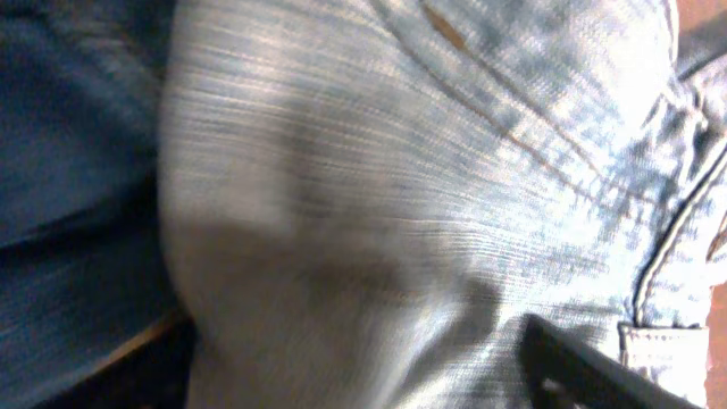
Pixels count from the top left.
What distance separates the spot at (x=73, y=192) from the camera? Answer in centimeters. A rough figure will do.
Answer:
approximately 7 cm
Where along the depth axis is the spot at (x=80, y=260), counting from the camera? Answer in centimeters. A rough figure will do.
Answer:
approximately 7 cm
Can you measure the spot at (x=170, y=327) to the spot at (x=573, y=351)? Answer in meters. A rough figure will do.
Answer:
approximately 0.08 m
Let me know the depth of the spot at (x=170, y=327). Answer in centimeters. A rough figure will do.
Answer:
approximately 8 cm
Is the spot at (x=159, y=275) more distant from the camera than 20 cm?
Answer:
no
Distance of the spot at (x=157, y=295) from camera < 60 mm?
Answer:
no
